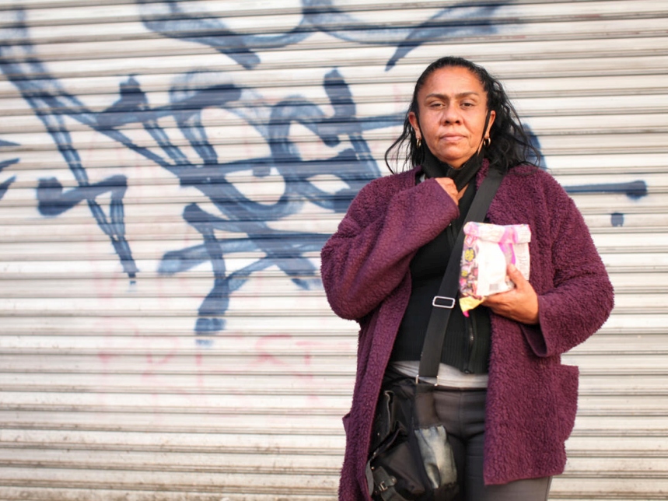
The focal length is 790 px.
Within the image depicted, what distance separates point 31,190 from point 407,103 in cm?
218

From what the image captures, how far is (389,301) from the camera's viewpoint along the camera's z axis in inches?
87.0

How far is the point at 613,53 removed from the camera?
4071mm

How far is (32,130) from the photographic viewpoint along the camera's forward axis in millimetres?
4438

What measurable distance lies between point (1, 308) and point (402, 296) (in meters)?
3.09

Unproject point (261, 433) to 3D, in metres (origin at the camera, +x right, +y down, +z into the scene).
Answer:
(-0.40, 1.01, 4.34)

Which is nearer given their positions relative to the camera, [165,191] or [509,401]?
[509,401]

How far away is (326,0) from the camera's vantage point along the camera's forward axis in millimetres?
4242

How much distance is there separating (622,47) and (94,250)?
9.97 feet

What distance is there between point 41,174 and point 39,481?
1.76 m

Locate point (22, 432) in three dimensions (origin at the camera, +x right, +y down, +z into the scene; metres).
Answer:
(-1.79, 1.04, 4.48)

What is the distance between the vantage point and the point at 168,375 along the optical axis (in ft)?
14.4

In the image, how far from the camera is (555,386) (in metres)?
2.08

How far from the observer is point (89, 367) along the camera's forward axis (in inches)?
174

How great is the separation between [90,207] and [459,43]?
2.22 meters

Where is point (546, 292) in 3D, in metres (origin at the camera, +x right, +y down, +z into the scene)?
(0.57, 0.11, 2.12)

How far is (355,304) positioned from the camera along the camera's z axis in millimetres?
2198

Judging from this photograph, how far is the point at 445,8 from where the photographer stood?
417cm

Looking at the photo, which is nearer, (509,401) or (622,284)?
(509,401)

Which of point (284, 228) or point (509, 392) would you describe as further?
point (284, 228)

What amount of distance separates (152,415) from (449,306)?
2779 mm
